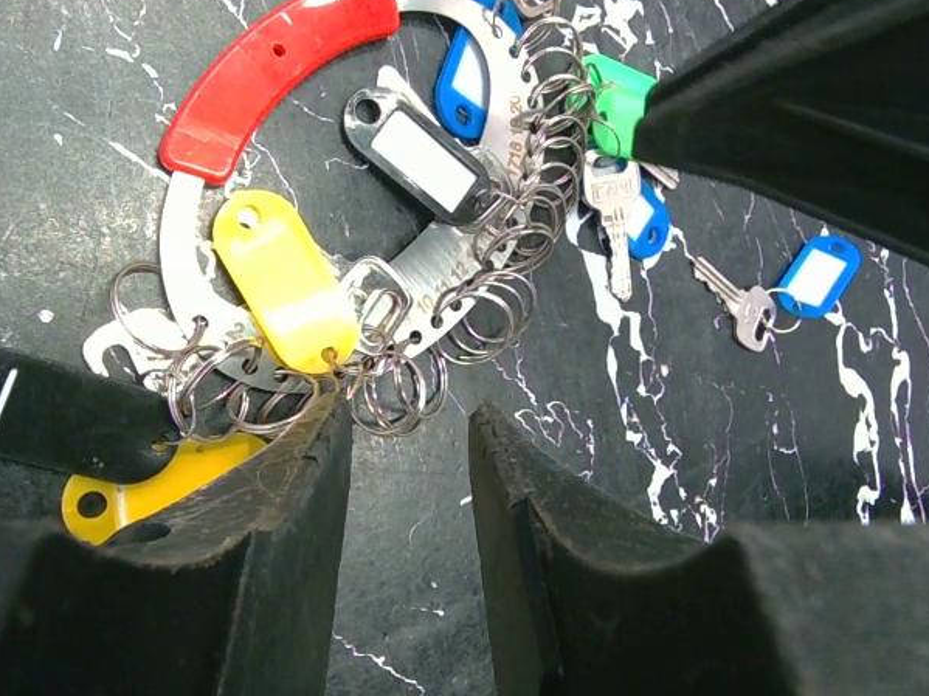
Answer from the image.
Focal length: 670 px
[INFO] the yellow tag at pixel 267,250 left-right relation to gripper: left
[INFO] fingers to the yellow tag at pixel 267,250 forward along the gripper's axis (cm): 3.6
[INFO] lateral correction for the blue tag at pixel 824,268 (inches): 6.9 right
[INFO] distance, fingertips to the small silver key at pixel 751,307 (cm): 18.2
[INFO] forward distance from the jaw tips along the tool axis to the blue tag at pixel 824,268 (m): 0.118
